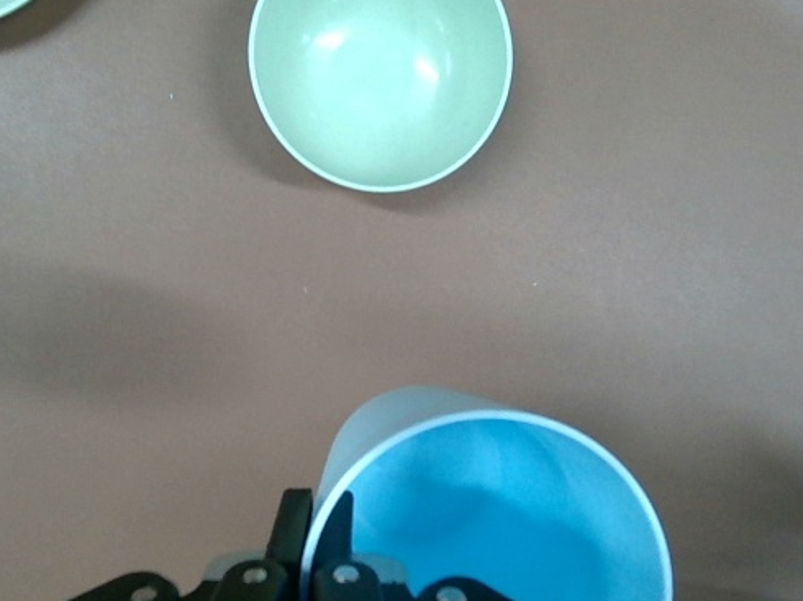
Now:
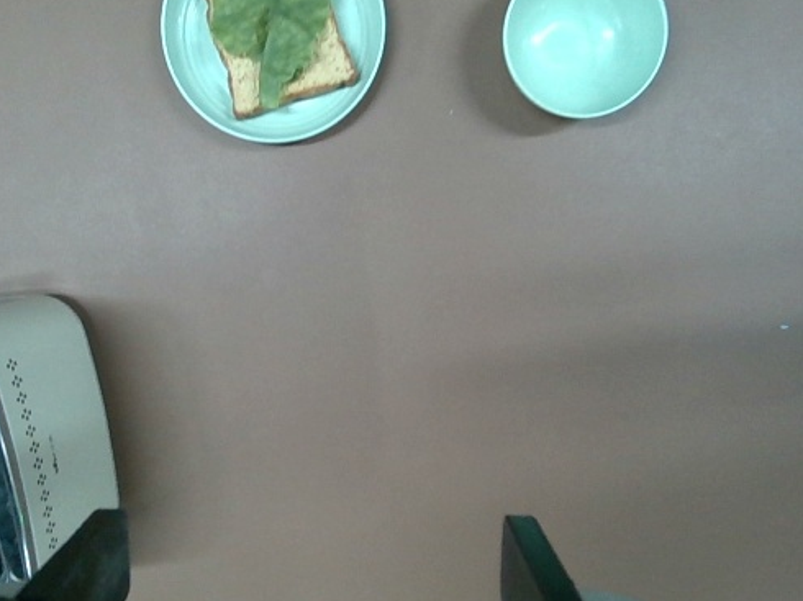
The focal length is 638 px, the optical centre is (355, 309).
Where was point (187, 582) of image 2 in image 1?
out of view
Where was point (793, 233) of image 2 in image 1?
hidden
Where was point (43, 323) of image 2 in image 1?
out of view
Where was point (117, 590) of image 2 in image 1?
on the gripper
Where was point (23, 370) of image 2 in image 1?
out of view
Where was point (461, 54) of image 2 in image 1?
[217, 18]
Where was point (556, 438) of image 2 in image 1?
out of view
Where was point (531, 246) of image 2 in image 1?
[224, 340]
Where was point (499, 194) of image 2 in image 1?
[202, 246]
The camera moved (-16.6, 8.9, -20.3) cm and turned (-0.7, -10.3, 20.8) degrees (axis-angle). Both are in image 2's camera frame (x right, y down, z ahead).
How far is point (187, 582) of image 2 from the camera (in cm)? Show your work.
Match in image 1: out of view, so can't triangulate
Depth by eye ~ 65.5 cm
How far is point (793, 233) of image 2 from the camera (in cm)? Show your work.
Match in image 1: hidden, so can't triangulate
Depth by eye ~ 59.2 cm
